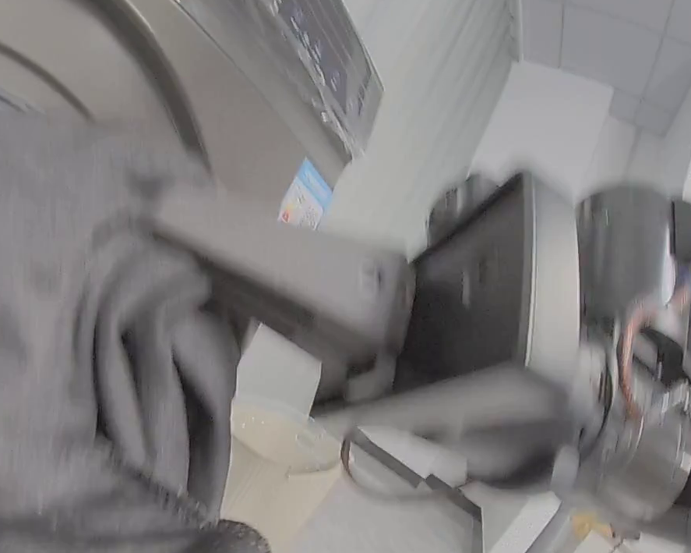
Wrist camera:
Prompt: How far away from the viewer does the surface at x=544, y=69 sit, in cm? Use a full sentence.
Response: The estimated depth of the surface at x=544, y=69 from the camera is 288.1 cm.

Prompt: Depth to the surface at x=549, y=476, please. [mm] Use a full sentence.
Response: The surface at x=549, y=476 is at a depth of 108 mm.

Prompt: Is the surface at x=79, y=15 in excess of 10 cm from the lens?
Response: yes

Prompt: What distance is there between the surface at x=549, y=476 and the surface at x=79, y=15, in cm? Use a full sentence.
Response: The real-world distance between the surface at x=549, y=476 and the surface at x=79, y=15 is approximately 27.8 cm.

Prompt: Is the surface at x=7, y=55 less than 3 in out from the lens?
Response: no

